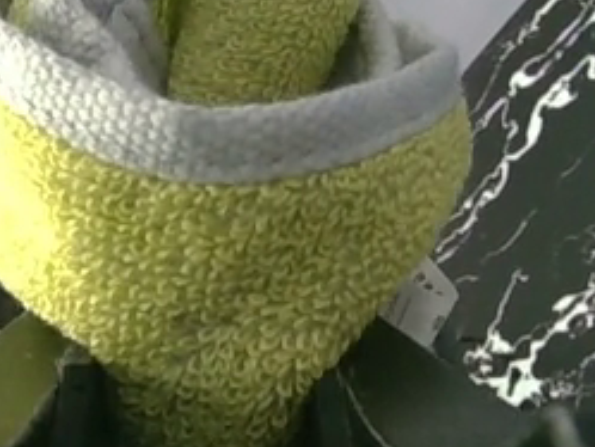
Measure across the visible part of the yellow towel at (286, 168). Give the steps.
Physical size ≈ 4.8 cm
Endpoints: (34, 311), (457, 72)
Size in the image = sqrt((457 - 34)^2 + (311 - 72)^2) = 486 px
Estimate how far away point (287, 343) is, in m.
0.090
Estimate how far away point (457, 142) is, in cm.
9.2
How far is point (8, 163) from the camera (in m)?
0.089
